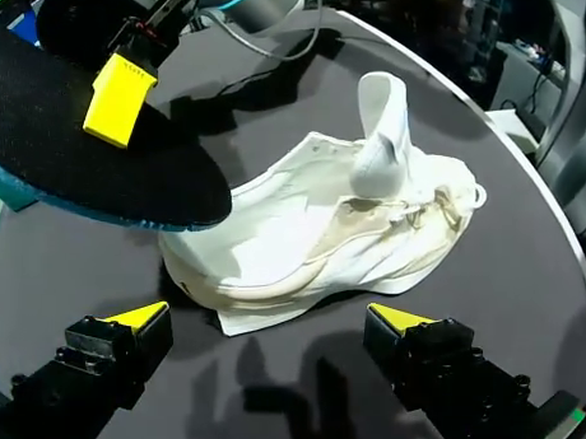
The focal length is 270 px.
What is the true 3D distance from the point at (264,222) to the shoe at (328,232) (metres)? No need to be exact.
about 0.06 m
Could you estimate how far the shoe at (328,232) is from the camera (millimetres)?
about 151 mm
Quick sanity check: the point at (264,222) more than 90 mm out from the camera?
yes
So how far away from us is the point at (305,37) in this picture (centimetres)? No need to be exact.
about 56 cm
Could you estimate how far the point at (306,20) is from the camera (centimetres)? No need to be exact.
about 65 cm
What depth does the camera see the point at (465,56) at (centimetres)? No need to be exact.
about 161 cm
